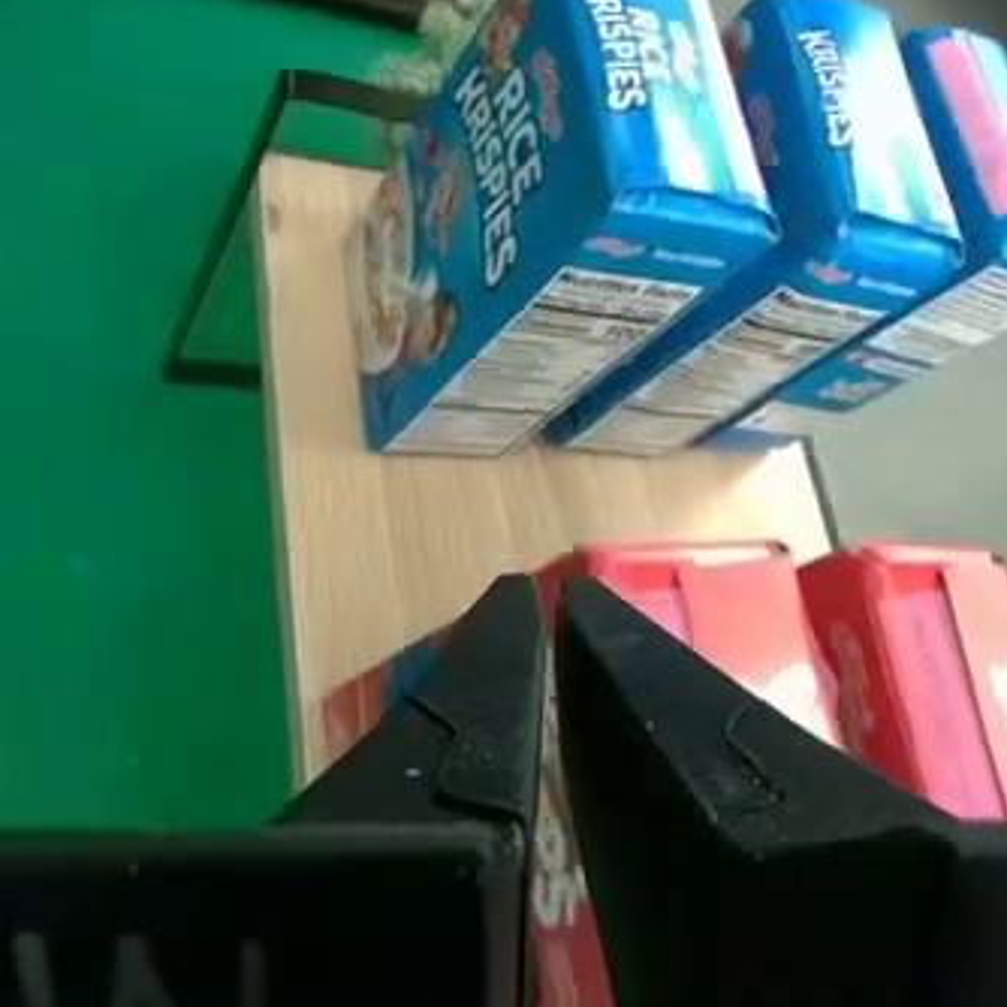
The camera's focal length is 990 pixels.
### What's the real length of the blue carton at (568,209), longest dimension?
close to 130 millimetres

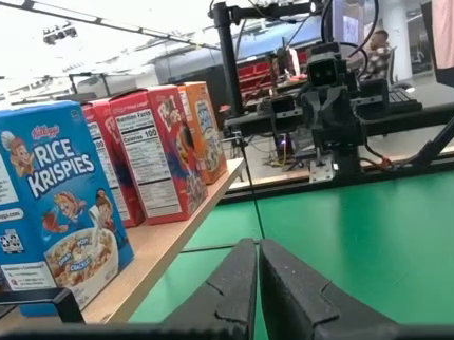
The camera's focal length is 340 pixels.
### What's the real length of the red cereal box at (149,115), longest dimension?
close to 118 millimetres

